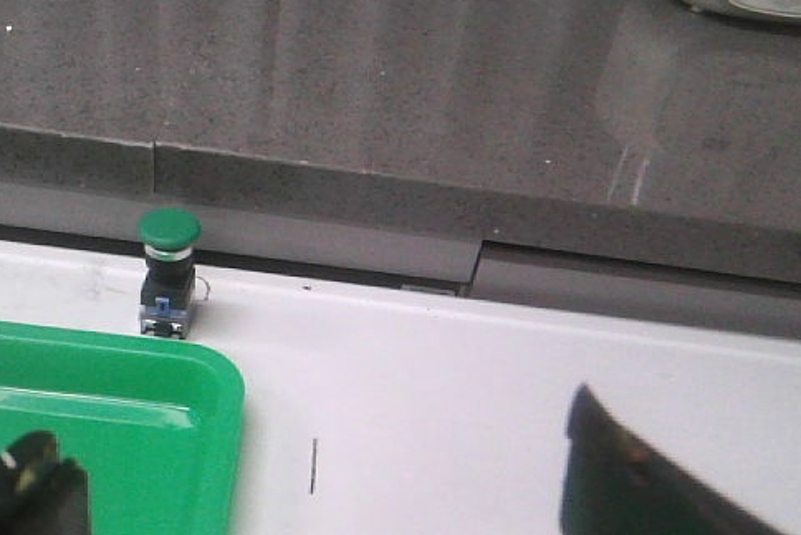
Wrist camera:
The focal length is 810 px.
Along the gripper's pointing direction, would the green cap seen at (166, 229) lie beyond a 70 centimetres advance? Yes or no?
No.
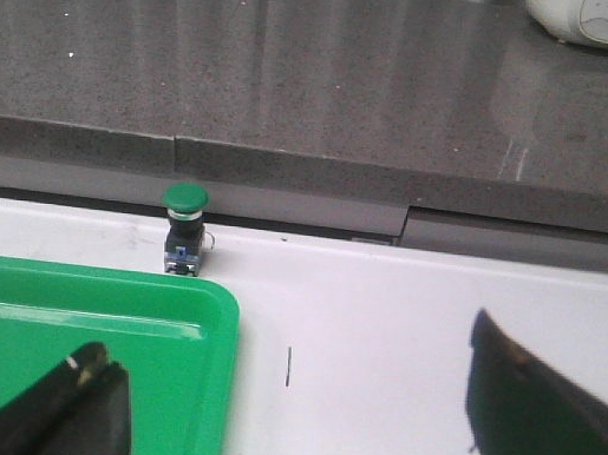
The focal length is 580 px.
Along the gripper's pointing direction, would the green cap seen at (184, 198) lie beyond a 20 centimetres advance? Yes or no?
Yes.
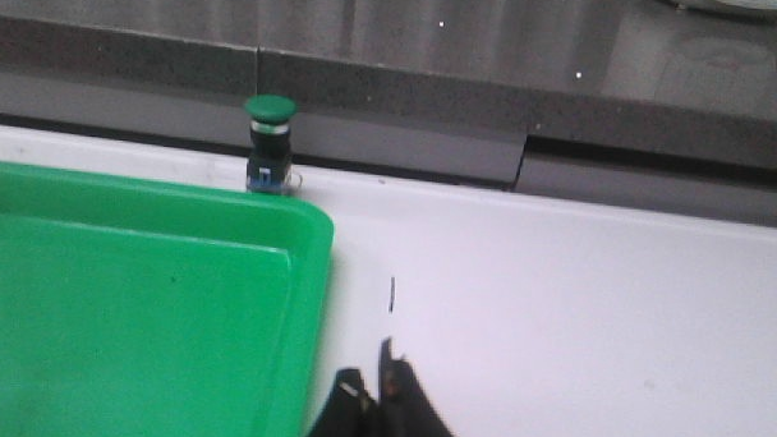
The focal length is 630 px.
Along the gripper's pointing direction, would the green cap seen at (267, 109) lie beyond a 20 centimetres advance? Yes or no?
Yes.
